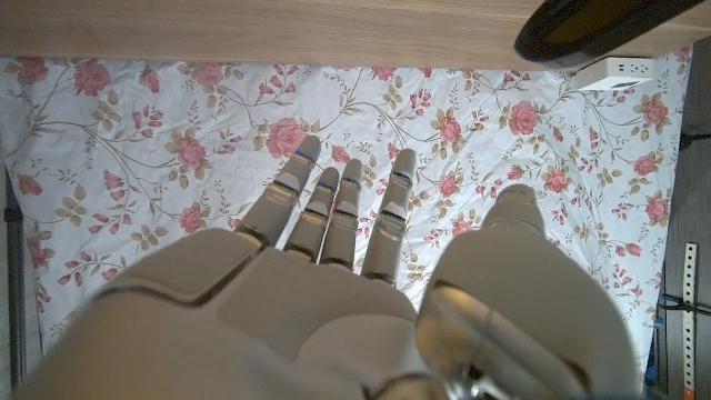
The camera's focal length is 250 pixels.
1. Assess if point column 410, row 53 is at a larger distance from the camera than point column 504, row 18.
yep
2. How far away from the viewer does point column 128, row 49 sit in mm? Tell me briefly.
Depth: 441 mm.
3. Point column 159, row 141 — depth in mm? Tell me briefly.
Maybe 502 mm.
4. Tell me how far it is between point column 504, row 18 and point column 128, row 49. Answer in mm. Tell me briefly.
About 667 mm apart.
5. Work out whether point column 616, row 175 or point column 158, row 67 is the more distant one. Answer in a sentence.
Point column 616, row 175, it's more distant.
